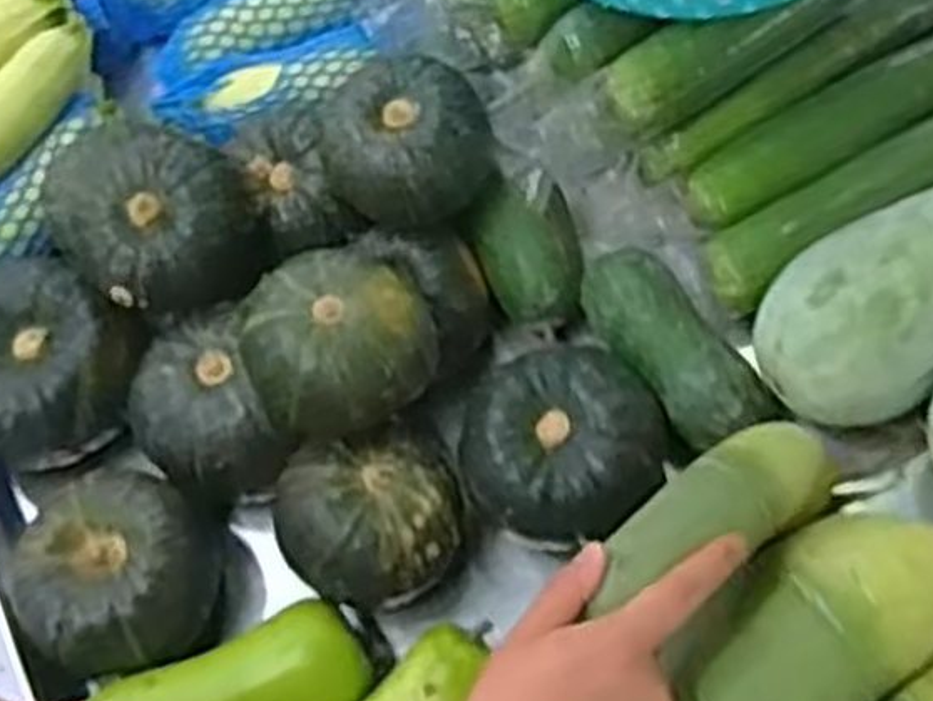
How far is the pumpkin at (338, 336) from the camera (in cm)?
72.8
